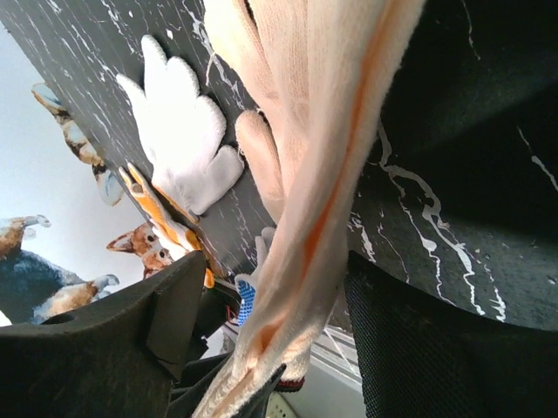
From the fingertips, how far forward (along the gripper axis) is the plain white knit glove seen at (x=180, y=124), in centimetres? 14.3 centimetres.
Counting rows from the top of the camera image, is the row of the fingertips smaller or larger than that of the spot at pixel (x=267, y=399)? Smaller.
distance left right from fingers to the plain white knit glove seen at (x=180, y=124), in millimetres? 75 millimetres to the left.
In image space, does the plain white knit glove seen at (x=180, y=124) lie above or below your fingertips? Above.
